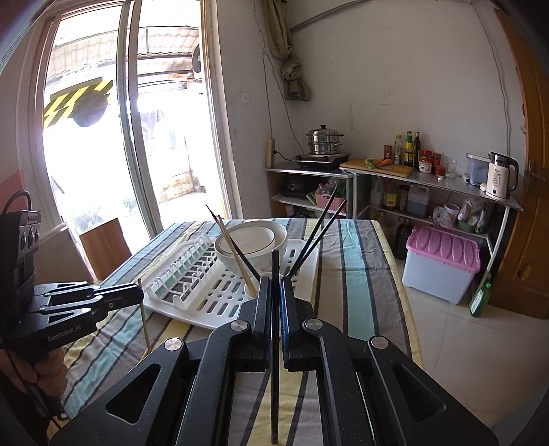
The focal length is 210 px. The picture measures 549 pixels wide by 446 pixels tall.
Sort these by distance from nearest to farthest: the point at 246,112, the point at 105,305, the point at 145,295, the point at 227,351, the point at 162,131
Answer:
1. the point at 227,351
2. the point at 105,305
3. the point at 145,295
4. the point at 246,112
5. the point at 162,131

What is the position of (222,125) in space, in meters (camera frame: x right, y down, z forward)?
(-0.366, -0.761, 1.373)

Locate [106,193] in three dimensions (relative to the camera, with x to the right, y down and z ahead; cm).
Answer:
(-104.0, -23.0, 100.5)

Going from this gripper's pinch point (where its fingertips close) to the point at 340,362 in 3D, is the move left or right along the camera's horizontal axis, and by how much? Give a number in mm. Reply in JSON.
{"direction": "right", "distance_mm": 21}

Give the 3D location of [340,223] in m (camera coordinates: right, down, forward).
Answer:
(0.207, -0.021, 0.621)

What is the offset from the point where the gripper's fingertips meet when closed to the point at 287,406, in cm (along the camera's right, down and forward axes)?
(1.7, 18.3, 6.7)

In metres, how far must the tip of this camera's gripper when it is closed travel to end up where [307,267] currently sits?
0.32

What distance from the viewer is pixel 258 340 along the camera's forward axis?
0.07m

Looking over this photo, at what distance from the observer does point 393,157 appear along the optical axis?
1.32 metres

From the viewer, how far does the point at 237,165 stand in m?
1.48

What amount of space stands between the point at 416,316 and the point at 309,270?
3.433 ft

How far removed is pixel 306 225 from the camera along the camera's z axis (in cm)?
63.0

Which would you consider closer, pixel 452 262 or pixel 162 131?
pixel 452 262

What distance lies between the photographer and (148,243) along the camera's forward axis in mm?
652

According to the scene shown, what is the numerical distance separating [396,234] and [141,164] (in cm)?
186.9

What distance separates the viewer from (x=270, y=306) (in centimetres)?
9.4

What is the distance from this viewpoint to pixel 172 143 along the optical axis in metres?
2.55

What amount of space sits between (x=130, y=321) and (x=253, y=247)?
0.32 m

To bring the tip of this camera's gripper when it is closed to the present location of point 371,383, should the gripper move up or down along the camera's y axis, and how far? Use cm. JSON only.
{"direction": "down", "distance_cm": 1.7}

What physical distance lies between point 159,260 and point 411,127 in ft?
5.49

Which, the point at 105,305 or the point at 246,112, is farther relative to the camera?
the point at 246,112

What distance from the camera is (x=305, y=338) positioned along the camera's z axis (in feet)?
0.24

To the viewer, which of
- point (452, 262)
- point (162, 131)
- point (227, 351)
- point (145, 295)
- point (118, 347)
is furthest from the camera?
point (162, 131)

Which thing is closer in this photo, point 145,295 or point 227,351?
point 227,351

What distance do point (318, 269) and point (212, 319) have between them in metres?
0.24

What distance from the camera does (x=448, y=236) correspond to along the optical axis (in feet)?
3.52

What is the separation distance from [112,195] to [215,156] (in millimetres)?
813
